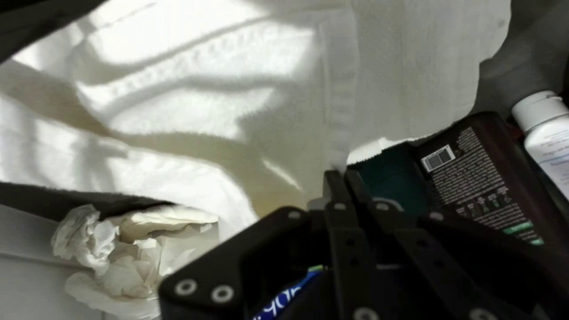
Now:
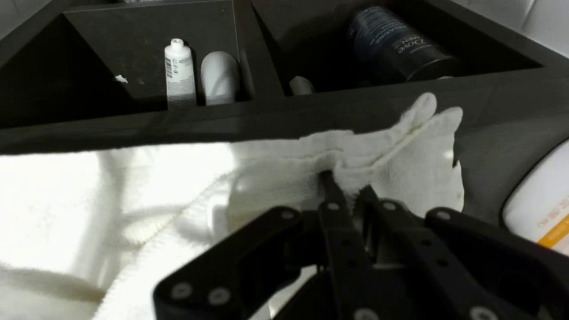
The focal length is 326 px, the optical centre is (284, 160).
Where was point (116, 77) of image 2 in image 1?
out of view
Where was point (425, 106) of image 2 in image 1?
out of view
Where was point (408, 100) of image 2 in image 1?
out of view
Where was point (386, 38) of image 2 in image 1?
out of view
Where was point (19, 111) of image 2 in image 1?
out of view
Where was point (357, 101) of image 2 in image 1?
out of view
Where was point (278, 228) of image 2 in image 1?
on the gripper
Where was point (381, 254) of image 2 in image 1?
on the gripper
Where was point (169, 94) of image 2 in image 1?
out of view
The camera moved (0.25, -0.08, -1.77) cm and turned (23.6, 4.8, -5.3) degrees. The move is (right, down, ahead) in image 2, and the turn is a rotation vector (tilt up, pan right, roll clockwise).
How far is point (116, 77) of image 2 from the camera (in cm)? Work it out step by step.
Match in image 1: out of view, so can't triangulate
Depth ≈ 41.4 cm
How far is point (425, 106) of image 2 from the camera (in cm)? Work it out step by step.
Match in image 1: out of view, so can't triangulate
Depth ≈ 16.0 cm
